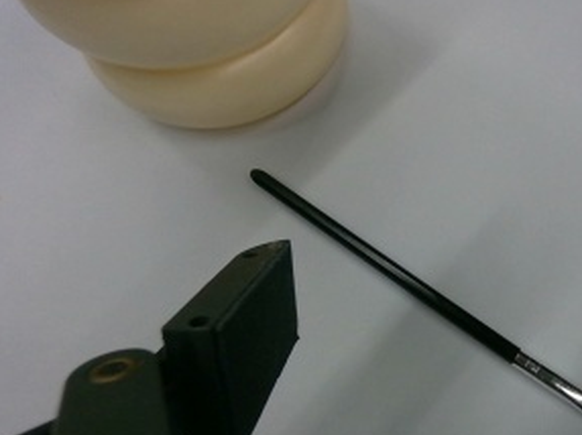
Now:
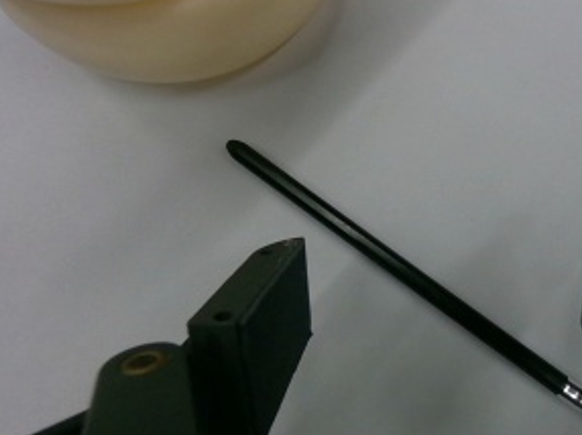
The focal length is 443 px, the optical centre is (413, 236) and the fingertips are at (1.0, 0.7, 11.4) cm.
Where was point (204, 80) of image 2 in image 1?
[237, 126]
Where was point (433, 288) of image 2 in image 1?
[425, 289]
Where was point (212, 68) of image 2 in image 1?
[244, 115]
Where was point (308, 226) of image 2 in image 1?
[314, 236]
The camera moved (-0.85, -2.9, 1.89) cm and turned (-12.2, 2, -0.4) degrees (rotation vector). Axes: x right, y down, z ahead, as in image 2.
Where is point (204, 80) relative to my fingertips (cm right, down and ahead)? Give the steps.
Same point in image 1: (237, 126)
Lens distortion: small
Without the rotation = (237, 126) rotated by (12.2, -2, 0.4) degrees = (205, 14)
Parallax in y = 14 - 80 = -66 px
Pixels from centre = 14 - 236 = -222 px
Depth = (focal length * move down - pixels from centre * move ahead) / parallax = (443 * (-2.9) - (-222) * 1.89) / (-66) = (-1284.7 - (-419.58)) / (-66) = -865.12 / (-66) = 13.1 cm
Right of the camera = (x - centre x) * depth / focal length = (204 - 413) * 13.1 / 443 = -6.2 cm
Down from the camera = (y - centre y) * depth / focal length = (80 - 236) * 13.1 / 443 = -4.6 cm
From the fingertips = (right, down, depth) - fingertips = (-6.2, -4.6, 13.1) - (1.0, 0.7, 11.4) = (-7.2, -5.3, 1.7) cm
Between the fingers? no
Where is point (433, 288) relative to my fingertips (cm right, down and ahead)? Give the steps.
Same point in image 1: (425, 289)
Lens distortion: small
Without the rotation = (425, 289) rotated by (12.2, -2, 0.4) degrees = (409, 194)
Parallax in y = 194 - 288 = -94 px
Pixels from centre = 194 - 236 = -42 px
Depth = (focal length * move down - pixels from centre * move ahead) / parallax = (443 * (-2.9) - (-42) * 1.89) / (-94) = (-1284.7 - (-79.38)) / (-94) = -1205.32 / (-94) = 12.8 cm
Right of the camera = (x - centre x) * depth / focal length = (433 - 413) * 12.8 / 443 = 0.6 cm
Down from the camera = (y - centre y) * depth / focal length = (288 - 236) * 12.8 / 443 = 1.5 cm
From the fingertips = (right, down, depth) - fingertips = (0.6, 1.5, 12.8) - (1.0, 0.7, 11.4) = (-0.4, 0.8, 1.4) cm
Between the fingers? maybe
